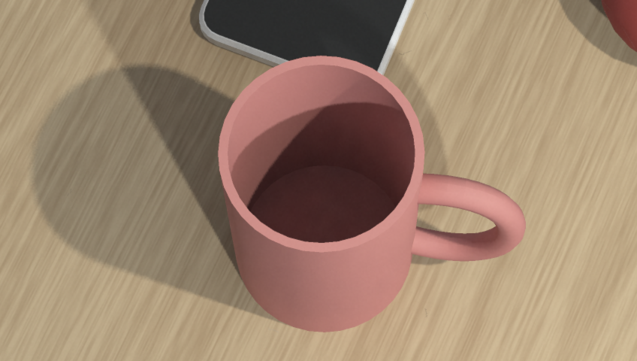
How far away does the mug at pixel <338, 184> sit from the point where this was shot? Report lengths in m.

0.740 metres

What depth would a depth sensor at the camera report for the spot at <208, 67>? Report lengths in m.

0.759 metres

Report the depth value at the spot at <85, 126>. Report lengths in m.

0.752 metres

